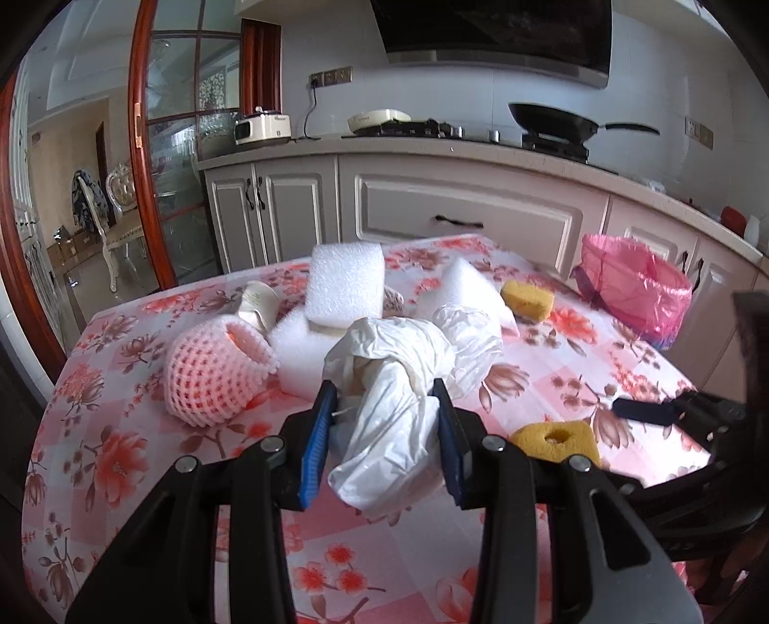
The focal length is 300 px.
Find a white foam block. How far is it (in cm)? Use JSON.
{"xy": [345, 287], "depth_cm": 24.1}
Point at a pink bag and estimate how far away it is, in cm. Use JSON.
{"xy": [620, 276], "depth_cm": 32.9}
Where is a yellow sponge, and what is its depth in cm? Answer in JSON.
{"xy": [527, 300], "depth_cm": 32.0}
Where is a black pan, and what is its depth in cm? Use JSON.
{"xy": [538, 120], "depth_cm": 62.4}
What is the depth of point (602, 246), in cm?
46.7
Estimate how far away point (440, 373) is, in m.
0.128
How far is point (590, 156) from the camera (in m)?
0.832
